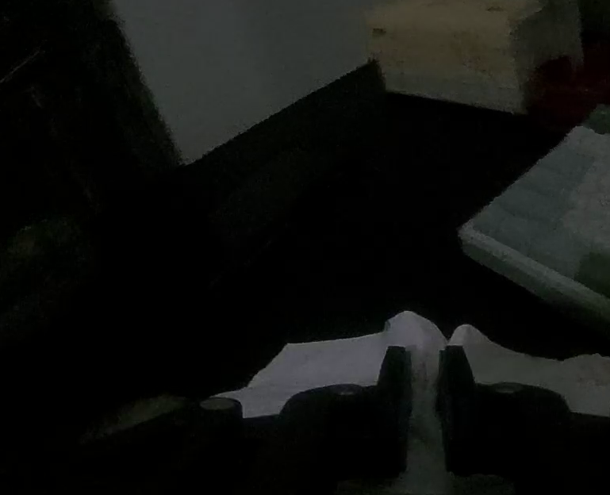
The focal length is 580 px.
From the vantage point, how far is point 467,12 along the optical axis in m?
0.40

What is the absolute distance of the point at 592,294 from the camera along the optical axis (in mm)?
234

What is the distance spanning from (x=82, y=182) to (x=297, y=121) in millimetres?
821

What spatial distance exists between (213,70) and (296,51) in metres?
0.27

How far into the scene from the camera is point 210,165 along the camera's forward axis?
1.712 feet

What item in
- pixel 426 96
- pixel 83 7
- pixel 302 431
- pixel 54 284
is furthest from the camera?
pixel 83 7

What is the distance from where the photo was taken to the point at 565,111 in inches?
14.13

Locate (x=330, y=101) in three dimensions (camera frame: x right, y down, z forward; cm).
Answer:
(2.2, -13.8, 54.5)

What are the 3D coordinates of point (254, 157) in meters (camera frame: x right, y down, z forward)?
(-0.045, -0.077, 0.502)

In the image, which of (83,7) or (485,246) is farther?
(83,7)

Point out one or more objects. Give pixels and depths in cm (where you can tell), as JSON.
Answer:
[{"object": "cream box", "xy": [465, 38], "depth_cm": 39.8}, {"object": "white tissue", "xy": [329, 364]}]

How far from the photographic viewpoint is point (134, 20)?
1.11m

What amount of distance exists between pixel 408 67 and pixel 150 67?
0.85m

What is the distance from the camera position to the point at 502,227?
0.29 metres

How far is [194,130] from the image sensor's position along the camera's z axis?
123.6 cm

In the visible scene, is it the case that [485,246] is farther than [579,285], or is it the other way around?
[485,246]

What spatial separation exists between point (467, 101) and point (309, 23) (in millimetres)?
479

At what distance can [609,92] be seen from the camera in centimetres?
33.6
